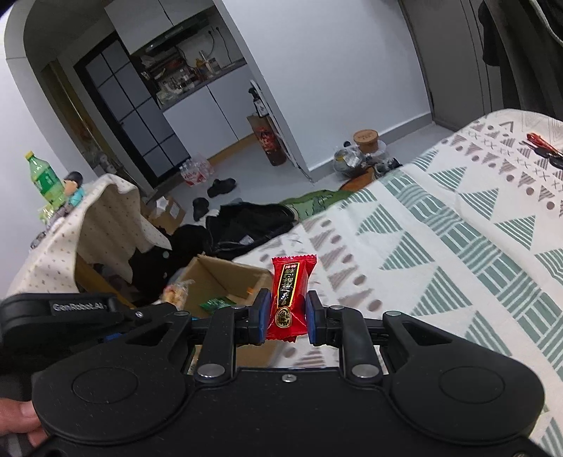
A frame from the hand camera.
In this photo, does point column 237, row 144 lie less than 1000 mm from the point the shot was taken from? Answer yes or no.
No

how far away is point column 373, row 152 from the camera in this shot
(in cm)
127.2 cm

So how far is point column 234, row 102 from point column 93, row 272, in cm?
199.3 cm

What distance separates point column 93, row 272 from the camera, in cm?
66.7 cm

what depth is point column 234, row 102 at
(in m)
2.167 m

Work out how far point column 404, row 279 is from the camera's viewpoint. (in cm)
30.9 cm

